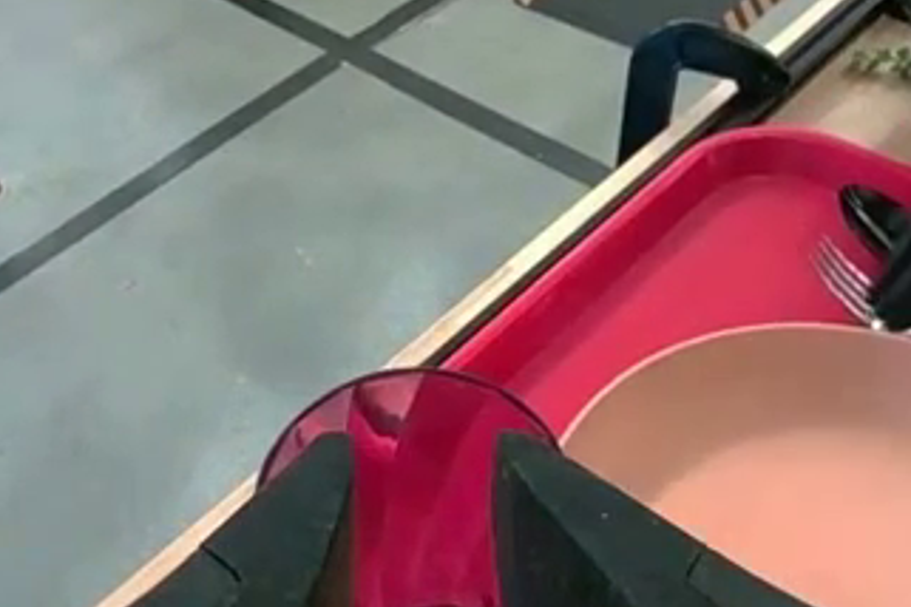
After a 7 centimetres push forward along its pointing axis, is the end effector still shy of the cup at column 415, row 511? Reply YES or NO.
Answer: YES
